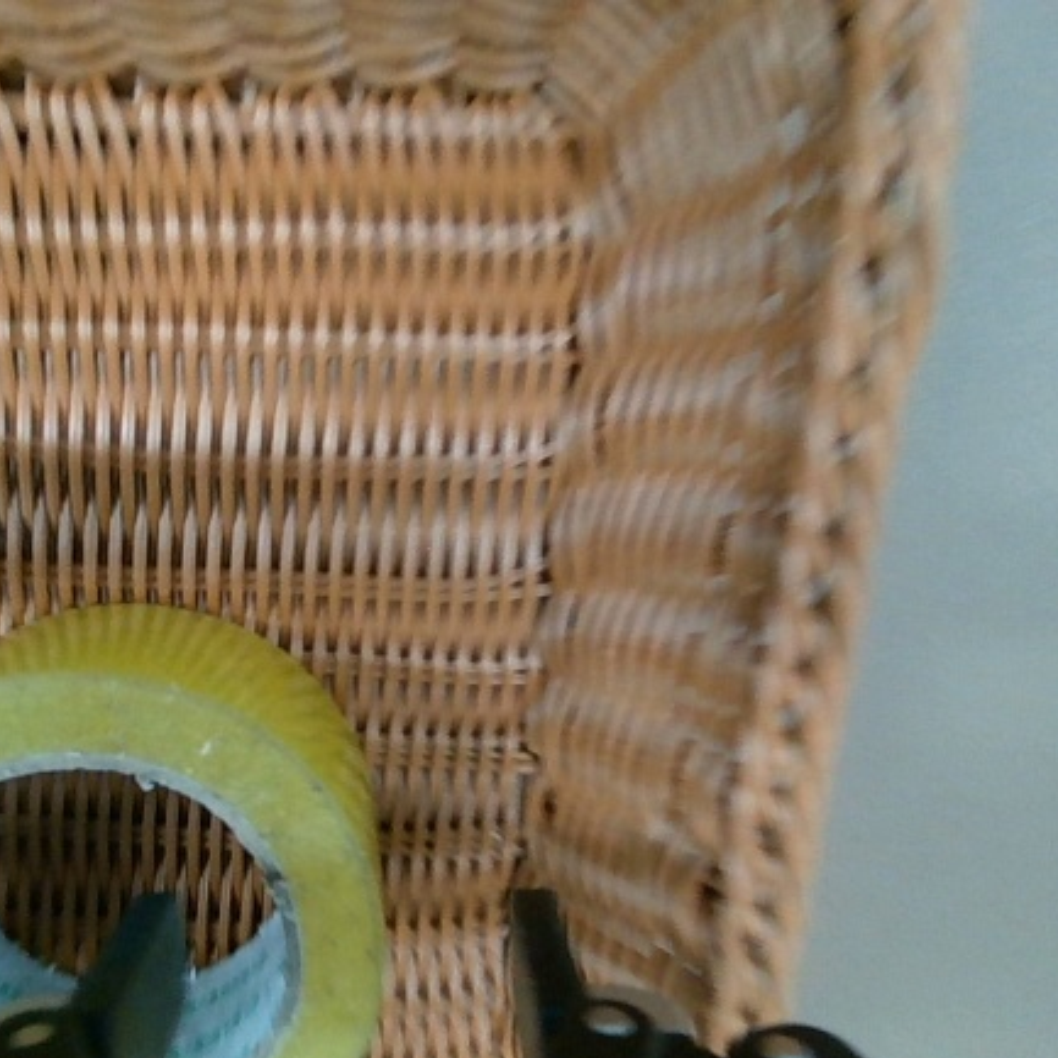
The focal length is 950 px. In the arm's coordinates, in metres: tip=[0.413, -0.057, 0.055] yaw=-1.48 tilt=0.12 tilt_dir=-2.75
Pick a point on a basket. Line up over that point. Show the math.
Basket: at (458, 348)
Spot straight below the gripper: (344, 934)
Error right in the picture ≈ 0.024 m
Error up in the picture ≈ 0.099 m
Picture right, in the arm's axes = (cos(yaw), sin(yaw)) = (cos(-1.48), sin(-1.48)) = (0.091, -0.996)
Picture up, in the arm's axes = (-sin(yaw), cos(yaw)) = (0.996, 0.091)
Move = error right × picture right + error up × picture up = 0.024 × (0.091, -0.996) + 0.099 × (0.996, 0.091) = (0.101, -0.015) m
New position = tip + move = (0.413, -0.057) + (0.101, -0.015) = (0.514, -0.072) m
Length of the move = √(0.101² + (-0.015)²) = 0.102 m
Lined up to begin with (within 0.02 m)? 0.102 ≥ 0.02, so no
